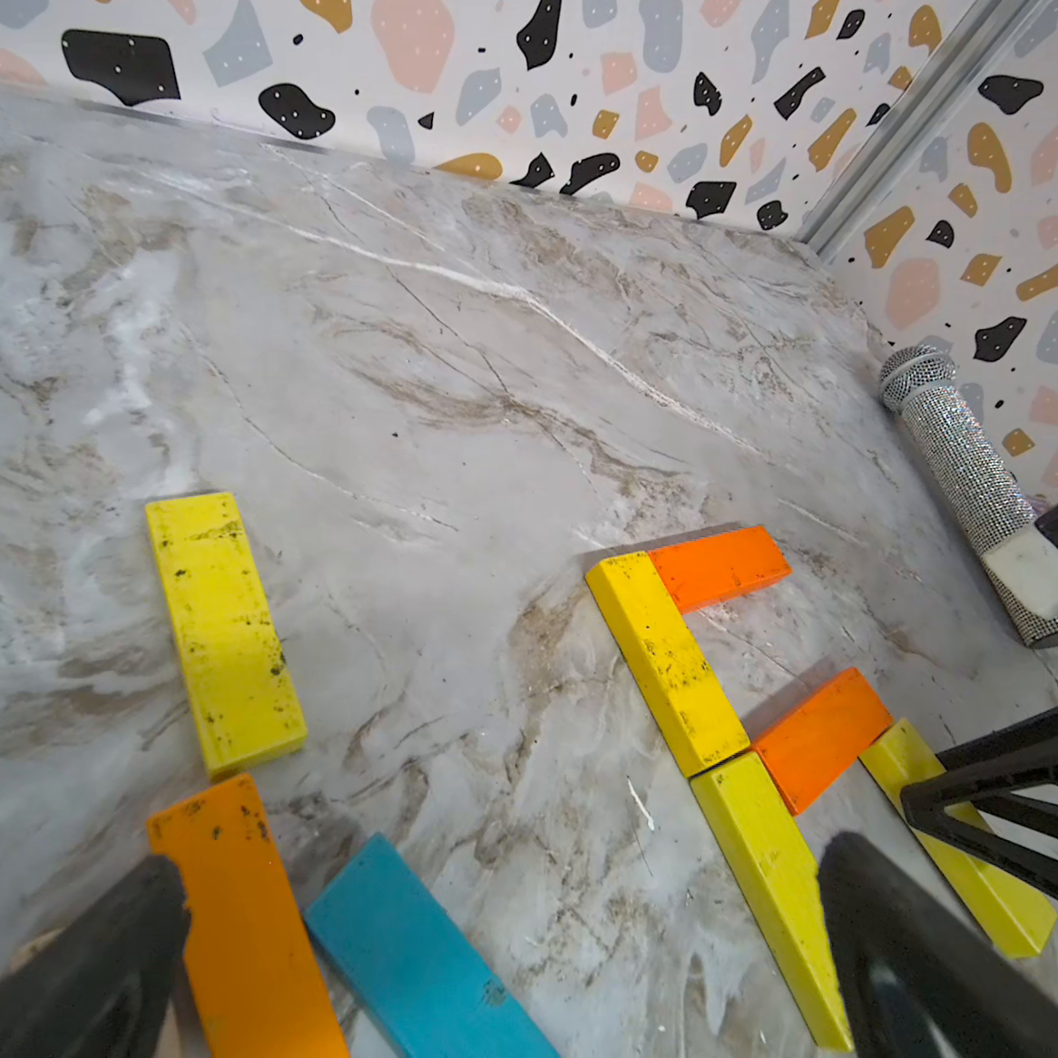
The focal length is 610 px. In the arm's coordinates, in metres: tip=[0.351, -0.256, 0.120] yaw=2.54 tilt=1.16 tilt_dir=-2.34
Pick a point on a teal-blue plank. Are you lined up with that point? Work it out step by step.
Teal-blue plank: at (445, 1010)
Going straight down, the gripper lands at: (353, 949)
Gap right in the image ≈ 0.027 m
Gap up in the image ≈ -0.012 m
Image right, in the arm's axes = (cos(yaw), sin(yaw)) = (cos(2.54), sin(2.54)) = (-0.824, 0.566)
Image up, in the arm's axes = (-sin(yaw), cos(yaw)) = (-0.566, -0.824)
Move = gap right · image right + gap up · image up = 0.027 · (-0.824, 0.566) + (-0.012) · (-0.566, -0.824) = (-0.015, 0.025) m
Target = tip + move = (0.351, -0.256) + (-0.015, 0.025) = (0.336, -0.231) m
Length of the move = √((-0.015)² + 0.025²) = 0.029 m
Lined up (within 0.02 m)? 0.029 ≥ 0.02, so no
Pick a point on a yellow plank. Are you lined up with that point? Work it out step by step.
Yellow plank: at (245, 704)
Going straight down, the gripper lands at: (353, 949)
Gap right in the image ≈ -0.040 m
Gap up in the image ≈ 0.057 m
Image right, in the arm's axes = (cos(yaw), sin(yaw)) = (cos(2.54), sin(2.54)) = (-0.824, 0.566)
Image up, in the arm's axes = (-sin(yaw), cos(yaw)) = (-0.566, -0.824)
Move = gap right · image right + gap up · image up = -0.040 · (-0.824, 0.566) + 0.057 · (-0.566, -0.824) = (0.001, -0.070) m
Target = tip + move = (0.351, -0.256) + (0.001, -0.070) = (0.352, -0.326) m
Length of the move = √(0.001² + (-0.070)²) = 0.070 m
Lined up (within 0.02 m)? 0.070 ≥ 0.02, so no
